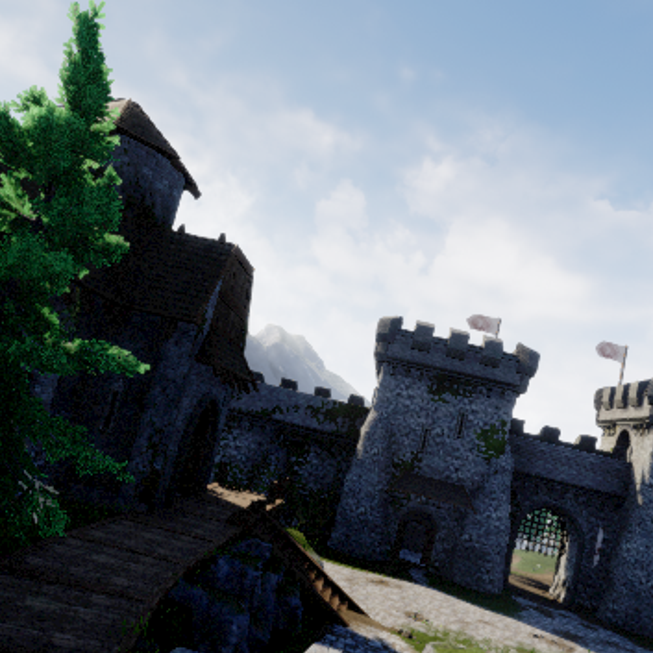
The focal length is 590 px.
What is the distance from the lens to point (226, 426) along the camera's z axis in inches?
1838

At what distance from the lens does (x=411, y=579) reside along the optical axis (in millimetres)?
37303

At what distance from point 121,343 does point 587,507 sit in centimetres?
3853

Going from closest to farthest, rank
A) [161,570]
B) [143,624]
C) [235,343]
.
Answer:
[143,624] → [161,570] → [235,343]

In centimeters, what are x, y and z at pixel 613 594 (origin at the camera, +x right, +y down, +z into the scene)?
(1986, 1863, 3996)

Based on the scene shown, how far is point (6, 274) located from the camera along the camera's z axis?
8.93 m

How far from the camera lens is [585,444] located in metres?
48.3

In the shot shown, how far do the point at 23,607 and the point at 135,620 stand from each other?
1657 millimetres

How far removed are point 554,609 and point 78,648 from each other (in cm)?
3930

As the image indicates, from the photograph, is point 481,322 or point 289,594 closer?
point 289,594

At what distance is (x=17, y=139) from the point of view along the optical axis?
964cm

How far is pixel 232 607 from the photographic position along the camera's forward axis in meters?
11.9

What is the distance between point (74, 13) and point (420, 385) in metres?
36.1

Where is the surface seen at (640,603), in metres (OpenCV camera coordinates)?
(20.94, 18.54, 38.37)

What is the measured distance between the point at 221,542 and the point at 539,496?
34894 millimetres

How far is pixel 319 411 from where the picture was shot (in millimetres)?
45906

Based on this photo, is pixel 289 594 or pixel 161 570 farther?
pixel 289 594

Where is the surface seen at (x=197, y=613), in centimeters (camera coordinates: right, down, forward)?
(-258, 576, 1173)

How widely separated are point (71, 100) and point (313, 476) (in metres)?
39.0

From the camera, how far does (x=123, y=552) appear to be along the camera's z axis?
12974mm

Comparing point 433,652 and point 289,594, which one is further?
point 433,652

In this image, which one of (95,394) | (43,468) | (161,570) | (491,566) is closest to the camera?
(161,570)

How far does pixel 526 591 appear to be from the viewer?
148ft
